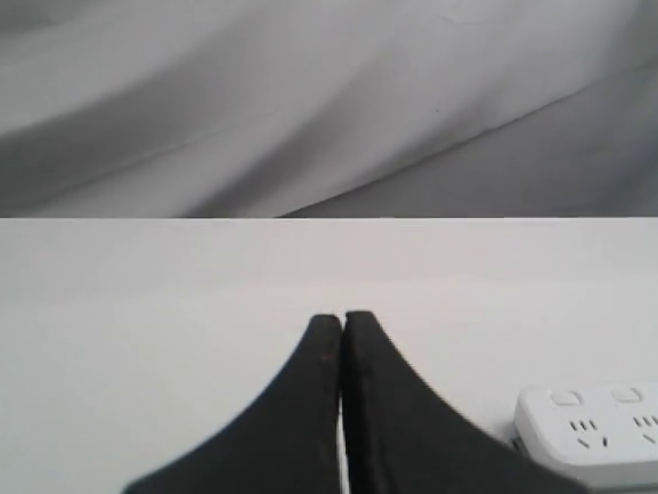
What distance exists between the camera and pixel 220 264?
61.5 cm

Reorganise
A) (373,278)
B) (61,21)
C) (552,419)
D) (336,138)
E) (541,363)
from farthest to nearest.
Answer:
(336,138) → (61,21) → (373,278) → (541,363) → (552,419)

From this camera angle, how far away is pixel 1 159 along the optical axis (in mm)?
883

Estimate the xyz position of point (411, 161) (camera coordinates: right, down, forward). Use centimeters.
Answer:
(14.2, -14.8, 96.3)

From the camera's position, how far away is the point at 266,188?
95.6cm

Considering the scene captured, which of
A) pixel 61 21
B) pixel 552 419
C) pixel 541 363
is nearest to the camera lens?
pixel 552 419

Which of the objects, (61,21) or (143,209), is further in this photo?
(143,209)

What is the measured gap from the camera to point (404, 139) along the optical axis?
94.2 centimetres

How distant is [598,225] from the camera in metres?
0.689

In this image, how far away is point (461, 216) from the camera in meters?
1.023

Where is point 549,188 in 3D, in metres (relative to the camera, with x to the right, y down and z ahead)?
(0.400, -0.106, 1.016)

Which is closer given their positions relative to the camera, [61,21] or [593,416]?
[593,416]

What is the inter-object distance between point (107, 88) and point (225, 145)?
0.625ft

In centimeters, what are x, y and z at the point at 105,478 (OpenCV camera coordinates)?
(-14.3, 14.8, 37.2)

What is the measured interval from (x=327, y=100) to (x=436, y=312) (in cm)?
48.3

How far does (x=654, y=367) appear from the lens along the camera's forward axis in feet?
1.493

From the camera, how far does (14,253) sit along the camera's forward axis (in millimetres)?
644

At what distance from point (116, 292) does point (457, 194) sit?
0.636m

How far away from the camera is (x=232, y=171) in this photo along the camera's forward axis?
934 mm

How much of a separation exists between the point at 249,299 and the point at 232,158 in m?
0.428

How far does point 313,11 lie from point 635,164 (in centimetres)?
63.5

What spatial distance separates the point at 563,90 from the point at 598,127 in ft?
0.322
